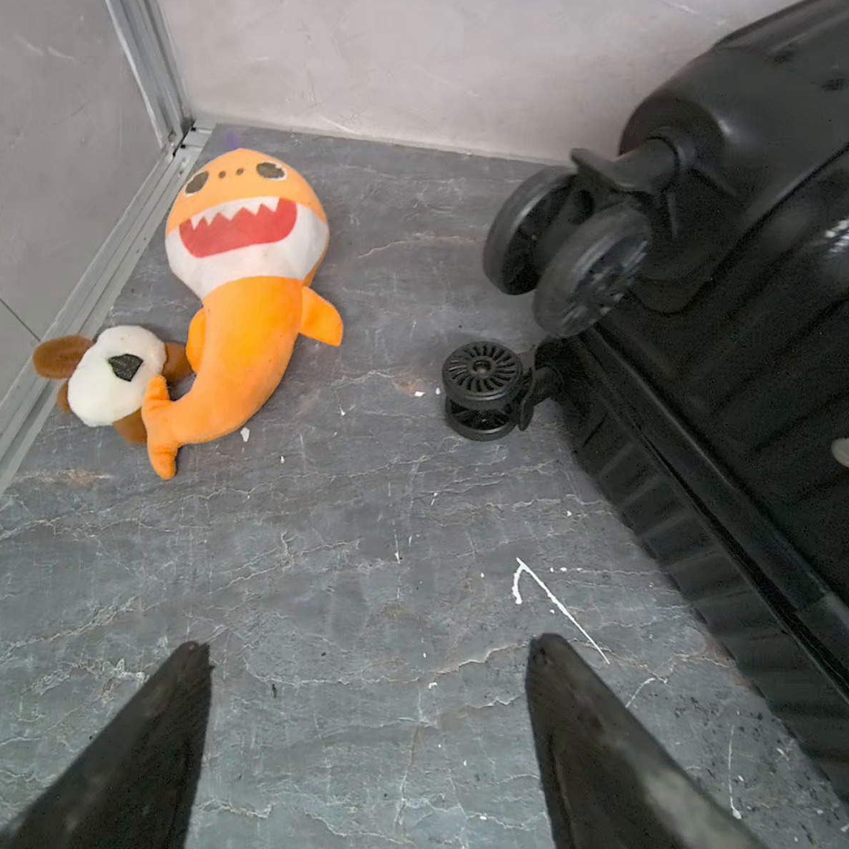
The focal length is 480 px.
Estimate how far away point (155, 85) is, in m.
0.514
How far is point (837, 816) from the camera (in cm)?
24.1
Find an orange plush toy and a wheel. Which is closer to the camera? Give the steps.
Orange plush toy: at (245, 225), depth ≈ 32.2 cm
Wheel: at (532, 207), depth ≈ 18.3 cm
Compare the depths: 18.3 < 32.2
Closer: wheel
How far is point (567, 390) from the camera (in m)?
0.317
